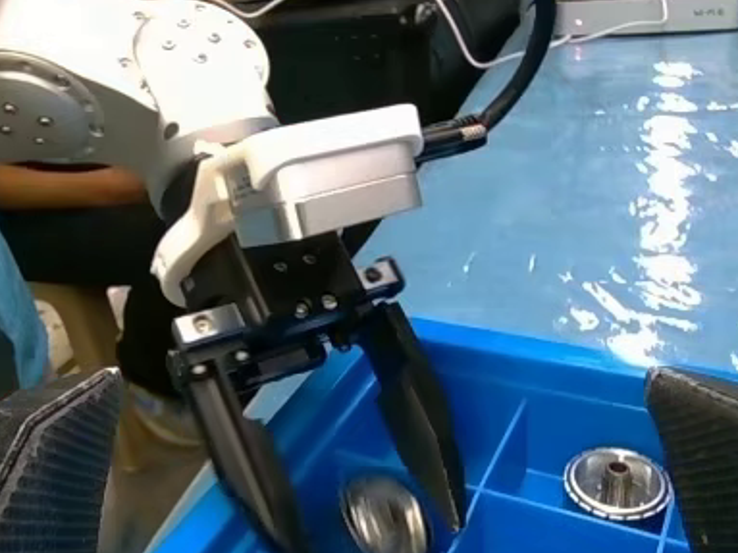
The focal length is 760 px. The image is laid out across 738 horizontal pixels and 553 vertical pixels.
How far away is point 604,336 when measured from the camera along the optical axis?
1.233ft

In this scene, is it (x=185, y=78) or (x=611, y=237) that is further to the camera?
(x=611, y=237)

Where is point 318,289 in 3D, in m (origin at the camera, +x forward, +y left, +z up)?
(0.242, 0.016, -0.005)

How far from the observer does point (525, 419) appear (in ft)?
0.871

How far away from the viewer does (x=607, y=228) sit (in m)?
0.477

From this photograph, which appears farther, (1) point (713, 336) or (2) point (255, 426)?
(1) point (713, 336)

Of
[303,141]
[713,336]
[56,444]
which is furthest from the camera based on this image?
[713,336]

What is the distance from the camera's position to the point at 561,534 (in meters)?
0.227

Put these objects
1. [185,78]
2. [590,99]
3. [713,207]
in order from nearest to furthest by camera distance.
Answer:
[185,78] → [713,207] → [590,99]

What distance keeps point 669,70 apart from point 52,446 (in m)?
0.768

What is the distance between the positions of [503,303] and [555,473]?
15.3 centimetres

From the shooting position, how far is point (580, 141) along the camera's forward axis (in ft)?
1.993

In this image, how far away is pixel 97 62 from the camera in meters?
0.243

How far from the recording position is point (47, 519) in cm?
7.3

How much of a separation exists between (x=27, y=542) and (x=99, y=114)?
20.7 centimetres

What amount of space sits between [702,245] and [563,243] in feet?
0.245

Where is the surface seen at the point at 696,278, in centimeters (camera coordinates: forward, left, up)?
(41.5, -17.1, -0.2)

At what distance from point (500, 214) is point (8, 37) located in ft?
1.127

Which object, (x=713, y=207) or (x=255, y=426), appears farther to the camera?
(x=713, y=207)

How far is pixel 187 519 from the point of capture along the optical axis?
0.219 metres

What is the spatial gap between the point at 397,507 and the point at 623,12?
2.549 feet

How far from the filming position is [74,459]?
81 mm

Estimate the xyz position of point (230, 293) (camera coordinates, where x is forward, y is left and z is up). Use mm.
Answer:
(235, 44, -6)
